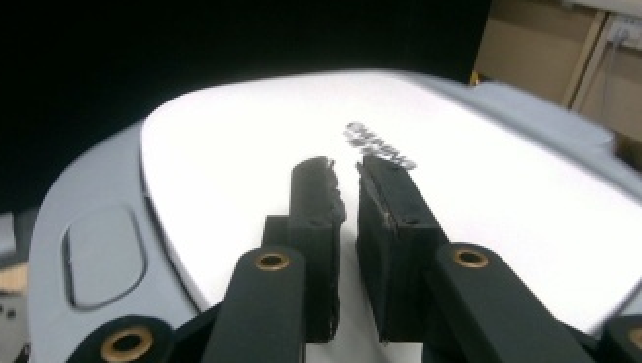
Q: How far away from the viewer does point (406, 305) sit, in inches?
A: Approx. 3.2 in.
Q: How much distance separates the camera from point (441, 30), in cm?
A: Approx. 129.1 cm.
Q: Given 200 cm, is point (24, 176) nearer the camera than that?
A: Yep.
